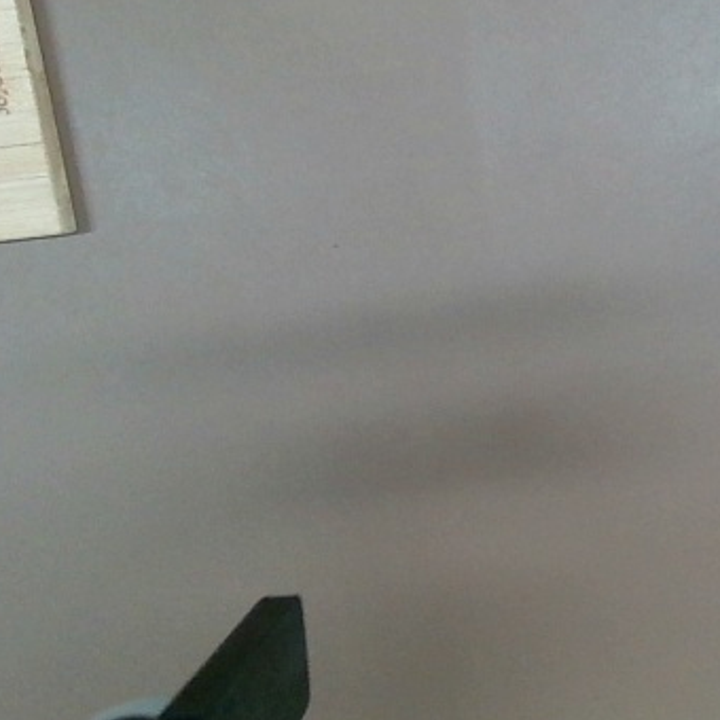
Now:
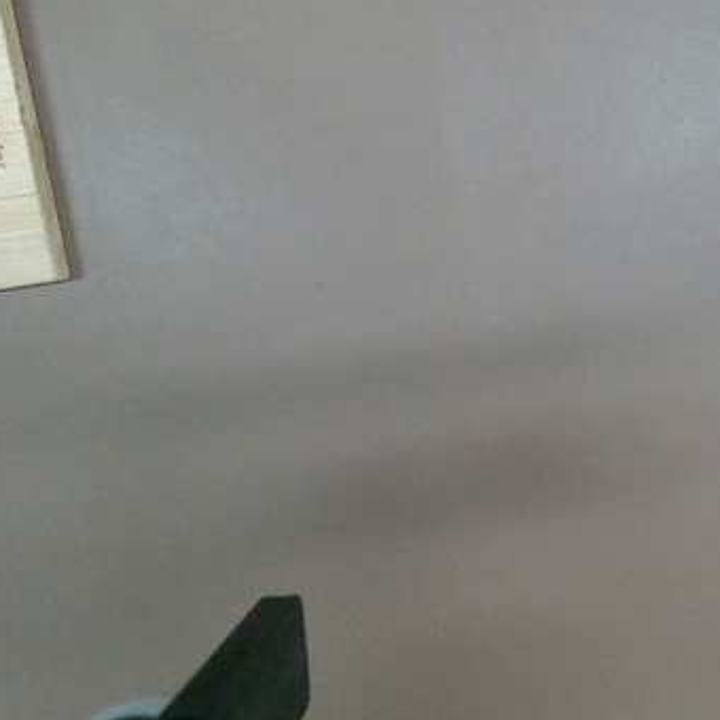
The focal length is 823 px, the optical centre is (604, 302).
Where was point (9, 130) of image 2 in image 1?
[14, 75]
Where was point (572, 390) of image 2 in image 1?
[592, 362]
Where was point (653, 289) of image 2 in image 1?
[679, 260]
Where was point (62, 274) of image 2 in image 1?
[68, 226]
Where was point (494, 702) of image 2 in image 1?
[502, 673]
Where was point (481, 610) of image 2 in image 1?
[492, 582]
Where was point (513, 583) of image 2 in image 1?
[525, 555]
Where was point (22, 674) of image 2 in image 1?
[24, 632]
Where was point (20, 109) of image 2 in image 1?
[25, 52]
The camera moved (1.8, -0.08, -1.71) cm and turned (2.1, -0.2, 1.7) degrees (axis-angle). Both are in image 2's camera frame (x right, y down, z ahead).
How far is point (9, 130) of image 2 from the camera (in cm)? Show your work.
Same point in image 1: (14, 75)
Lens distortion: too large to triangulate
Estimated depth: about 57.4 cm
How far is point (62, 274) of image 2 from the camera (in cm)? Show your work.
Same point in image 1: (68, 226)
Lens distortion: too large to triangulate
Estimated depth: about 59.4 cm
